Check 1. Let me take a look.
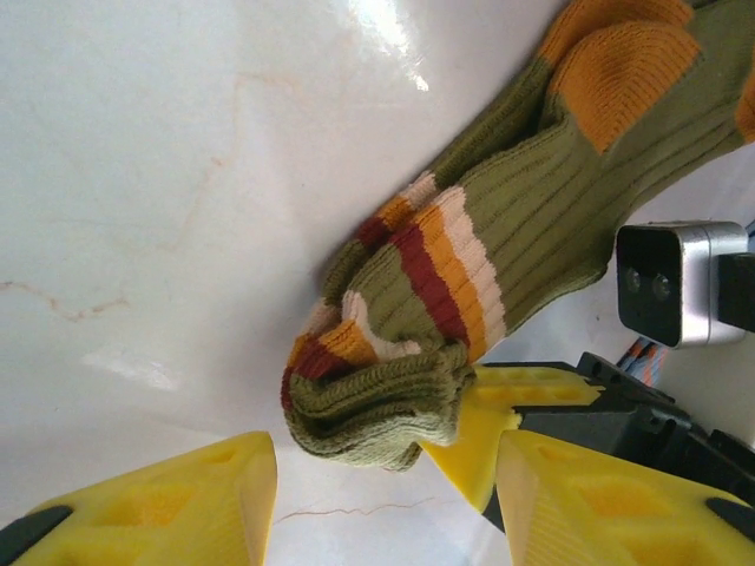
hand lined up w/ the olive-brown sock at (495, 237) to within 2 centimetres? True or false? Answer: False.
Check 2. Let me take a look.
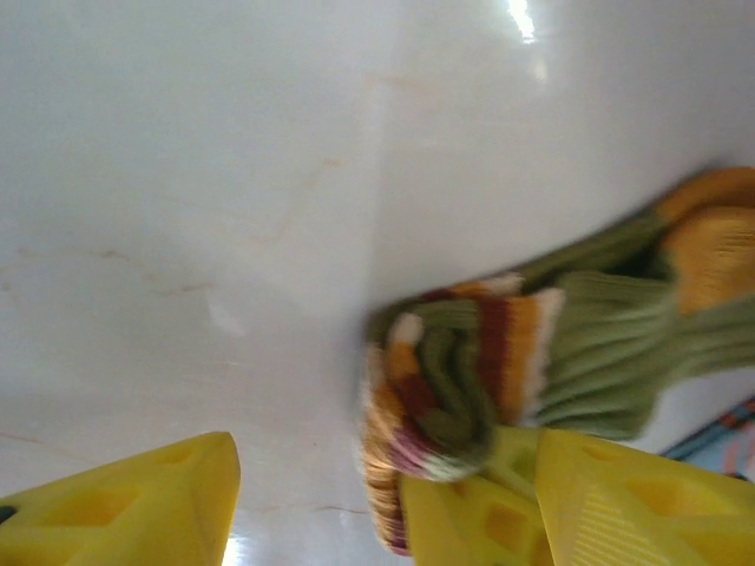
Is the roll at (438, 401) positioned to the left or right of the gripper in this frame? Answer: Right.
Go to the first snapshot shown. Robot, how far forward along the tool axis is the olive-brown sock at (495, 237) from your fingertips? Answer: 7.3 centimetres.
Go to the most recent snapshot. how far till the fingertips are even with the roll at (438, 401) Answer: 1.8 centimetres.
